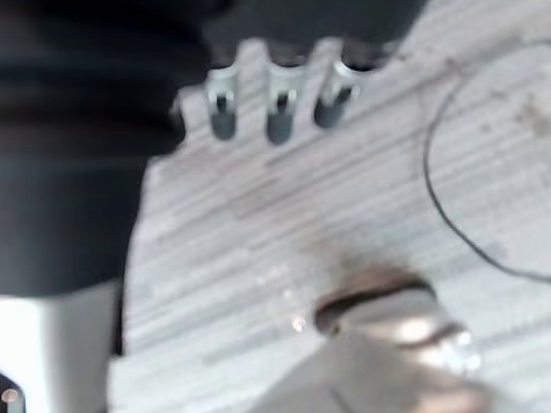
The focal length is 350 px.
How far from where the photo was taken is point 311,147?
1.704 ft

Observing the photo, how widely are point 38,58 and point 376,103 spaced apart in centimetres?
50.4

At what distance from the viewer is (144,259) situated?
0.57 meters

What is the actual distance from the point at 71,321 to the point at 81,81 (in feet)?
0.21

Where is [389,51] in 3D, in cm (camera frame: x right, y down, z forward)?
(3.2, -4.5, 10.9)

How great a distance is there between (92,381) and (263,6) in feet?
0.36

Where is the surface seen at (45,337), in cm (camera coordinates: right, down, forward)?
(-5.9, 3.4, 8.2)

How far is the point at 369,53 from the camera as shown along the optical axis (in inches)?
4.29

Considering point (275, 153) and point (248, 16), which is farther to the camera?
point (275, 153)

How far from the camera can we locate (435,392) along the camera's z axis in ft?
0.49

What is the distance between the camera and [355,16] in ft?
0.27

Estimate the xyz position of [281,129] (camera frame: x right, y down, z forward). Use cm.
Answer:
(0.2, -3.9, 18.0)

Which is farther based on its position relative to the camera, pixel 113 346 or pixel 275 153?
pixel 275 153

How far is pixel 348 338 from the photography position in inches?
8.64

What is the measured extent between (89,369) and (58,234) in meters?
0.05

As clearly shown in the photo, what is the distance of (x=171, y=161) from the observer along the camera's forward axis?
0.57 m

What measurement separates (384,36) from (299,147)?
1.417 ft

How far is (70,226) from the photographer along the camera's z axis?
67mm

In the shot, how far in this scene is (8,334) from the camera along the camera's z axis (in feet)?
0.26

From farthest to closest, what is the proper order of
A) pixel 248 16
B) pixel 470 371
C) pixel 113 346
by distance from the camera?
1. pixel 470 371
2. pixel 113 346
3. pixel 248 16

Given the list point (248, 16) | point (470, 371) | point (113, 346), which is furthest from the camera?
point (470, 371)

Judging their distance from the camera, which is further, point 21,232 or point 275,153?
point 275,153
